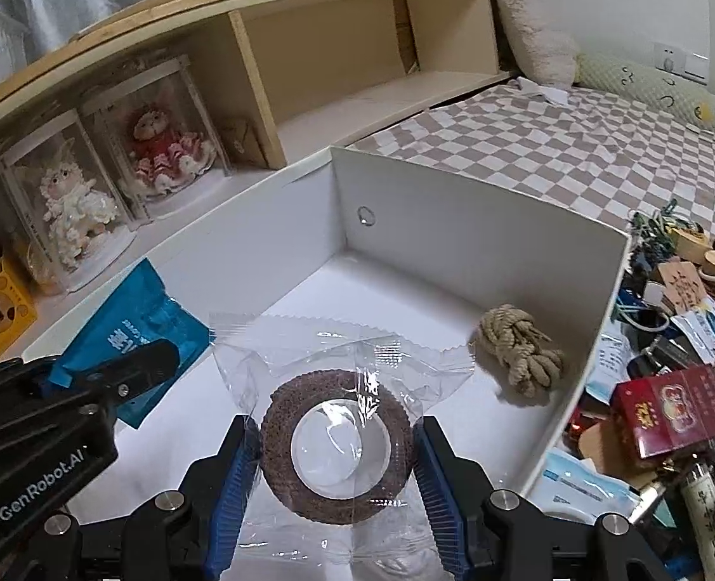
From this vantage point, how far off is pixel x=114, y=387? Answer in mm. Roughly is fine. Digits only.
118
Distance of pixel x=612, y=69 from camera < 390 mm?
no
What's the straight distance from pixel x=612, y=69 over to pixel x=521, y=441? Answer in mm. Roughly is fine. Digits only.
1080
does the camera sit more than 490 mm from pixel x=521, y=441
no
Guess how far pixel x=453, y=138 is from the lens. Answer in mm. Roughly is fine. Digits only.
615
